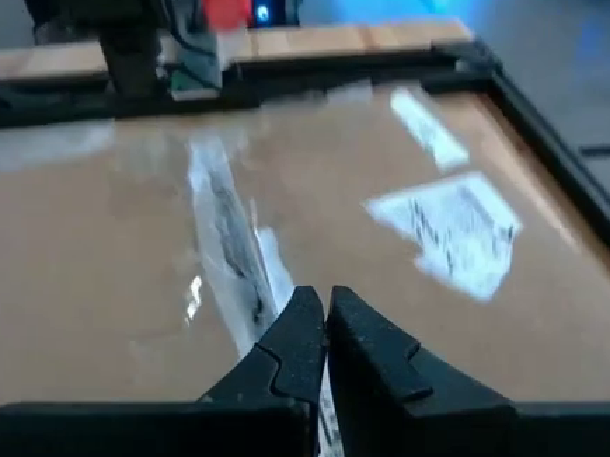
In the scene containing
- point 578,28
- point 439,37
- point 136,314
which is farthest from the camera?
point 578,28

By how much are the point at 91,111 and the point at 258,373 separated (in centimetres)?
46.0

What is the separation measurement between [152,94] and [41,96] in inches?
4.62

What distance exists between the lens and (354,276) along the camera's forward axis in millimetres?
330

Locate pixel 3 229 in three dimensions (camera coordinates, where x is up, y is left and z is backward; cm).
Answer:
(-0.1, 24.2, -35.5)

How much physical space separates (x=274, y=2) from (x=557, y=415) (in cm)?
257.3

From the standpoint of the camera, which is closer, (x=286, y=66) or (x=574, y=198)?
(x=574, y=198)

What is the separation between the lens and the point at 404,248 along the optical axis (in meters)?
0.349

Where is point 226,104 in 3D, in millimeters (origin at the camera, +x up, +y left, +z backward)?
(126, 80, -464)

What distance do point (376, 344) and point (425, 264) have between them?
275mm

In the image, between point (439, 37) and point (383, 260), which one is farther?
point (439, 37)

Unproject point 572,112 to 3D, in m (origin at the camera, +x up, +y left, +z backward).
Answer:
(0.470, -1.087, -1.894)

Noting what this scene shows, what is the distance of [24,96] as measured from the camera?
0.450m

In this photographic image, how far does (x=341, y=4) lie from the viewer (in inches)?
101.82

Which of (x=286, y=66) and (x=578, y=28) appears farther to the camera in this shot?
(x=578, y=28)

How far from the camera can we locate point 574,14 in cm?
254.0

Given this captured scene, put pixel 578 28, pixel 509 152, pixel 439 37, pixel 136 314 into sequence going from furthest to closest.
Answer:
pixel 578 28, pixel 439 37, pixel 509 152, pixel 136 314

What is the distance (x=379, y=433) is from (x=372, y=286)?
26.1 cm

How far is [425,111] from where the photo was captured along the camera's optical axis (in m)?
0.472

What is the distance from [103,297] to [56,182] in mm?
144

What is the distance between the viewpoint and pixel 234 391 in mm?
60

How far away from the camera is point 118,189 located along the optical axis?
388 mm

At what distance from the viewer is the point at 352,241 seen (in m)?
0.352
